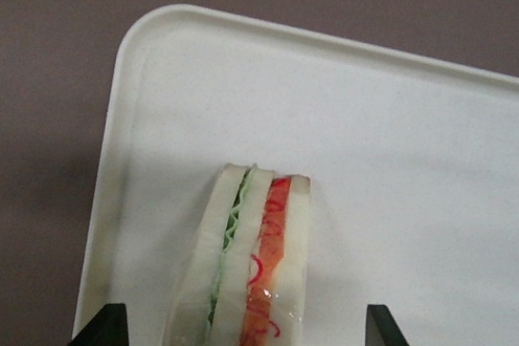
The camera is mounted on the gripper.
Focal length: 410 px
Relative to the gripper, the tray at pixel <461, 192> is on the right.
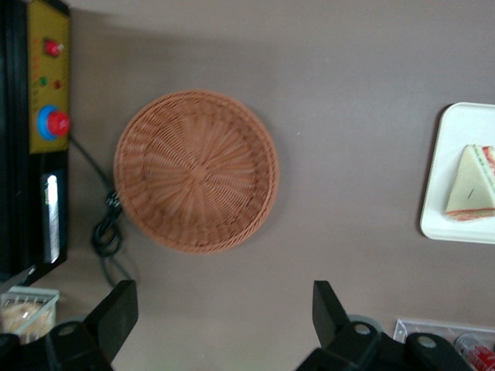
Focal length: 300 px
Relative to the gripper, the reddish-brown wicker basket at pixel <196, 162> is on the left.
